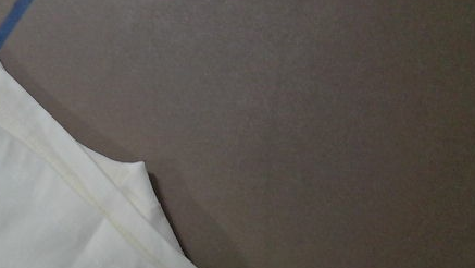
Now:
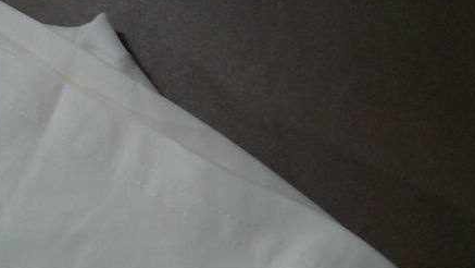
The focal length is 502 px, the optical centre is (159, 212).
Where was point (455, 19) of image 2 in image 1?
[417, 245]
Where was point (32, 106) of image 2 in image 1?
[74, 222]
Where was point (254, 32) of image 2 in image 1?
[262, 209]
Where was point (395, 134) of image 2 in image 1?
out of view
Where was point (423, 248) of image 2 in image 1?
out of view
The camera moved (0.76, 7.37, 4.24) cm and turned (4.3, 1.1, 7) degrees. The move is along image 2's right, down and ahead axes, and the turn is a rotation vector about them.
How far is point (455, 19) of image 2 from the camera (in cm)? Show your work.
Same point in image 1: (417, 245)
Lens distortion: small
Without the rotation = (417, 245) rotated by (-4.3, -1.1, -7) degrees = (411, 251)
Parallax in y = 251 - 19 = 232 px
Pixels from centre = 251 - 212 = 39 px
Depth = (focal length * move down - pixels from centre * move ahead) / parallax = (502 * 7.37 - 39 * 4.24) / 232 = (3699.74 - 165.36) / 232 = 3534.38 / 232 = 15.2 cm
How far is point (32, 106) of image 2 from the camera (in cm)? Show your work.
Same point in image 1: (74, 222)
Lens distortion: small
Without the rotation = (74, 222) rotated by (-4.3, -1.1, -7) degrees = (68, 271)
Parallax in y = 271 - 106 = 165 px
Pixels from centre = 271 - 212 = 59 px
Depth = (focal length * move down - pixels from centre * move ahead) / parallax = (502 * 7.37 - 59 * 4.24) / 165 = (3699.74 - 250.16) / 165 = 3449.58 / 165 = 20.9 cm
